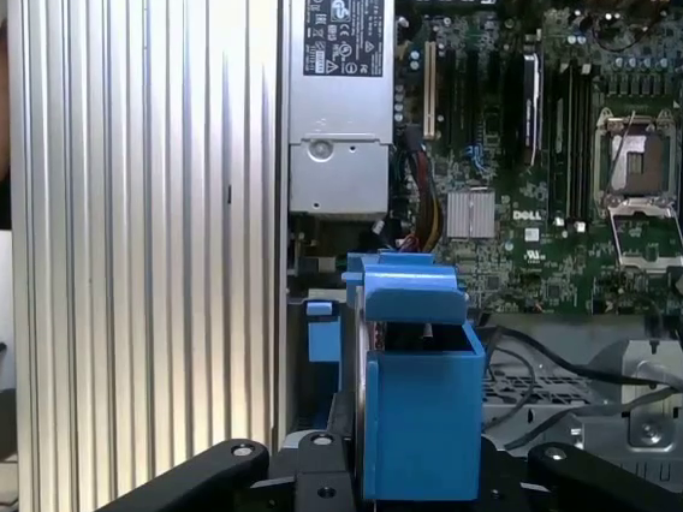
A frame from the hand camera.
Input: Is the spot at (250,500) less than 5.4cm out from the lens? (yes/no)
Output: No.
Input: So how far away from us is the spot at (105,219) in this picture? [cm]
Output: About 46.3cm.
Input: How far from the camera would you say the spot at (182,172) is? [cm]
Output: The spot at (182,172) sits about 46.4cm away.
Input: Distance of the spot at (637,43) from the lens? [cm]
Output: The spot at (637,43) sits about 43.9cm away.
